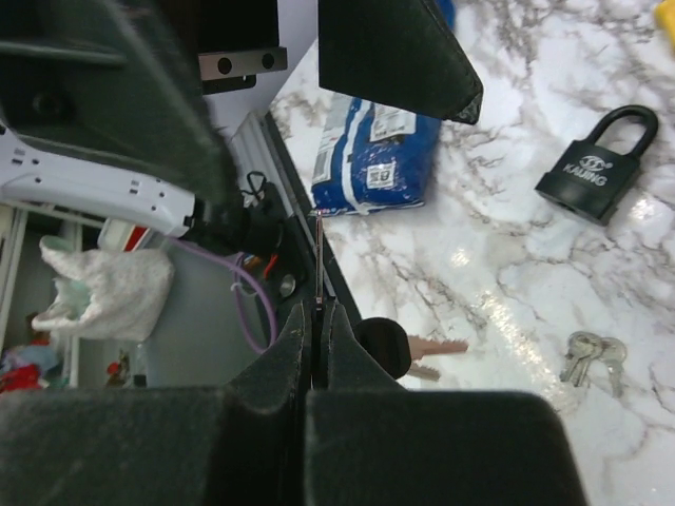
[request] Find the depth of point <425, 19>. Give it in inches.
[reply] around 5.1 inches
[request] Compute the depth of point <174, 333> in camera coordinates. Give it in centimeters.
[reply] around 78.8 centimeters
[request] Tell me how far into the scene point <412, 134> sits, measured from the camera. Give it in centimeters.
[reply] around 41.9 centimeters
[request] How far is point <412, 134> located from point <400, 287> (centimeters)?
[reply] around 15.7 centimeters
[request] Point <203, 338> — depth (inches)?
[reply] around 27.7 inches
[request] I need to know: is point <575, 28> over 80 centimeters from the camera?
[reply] nope
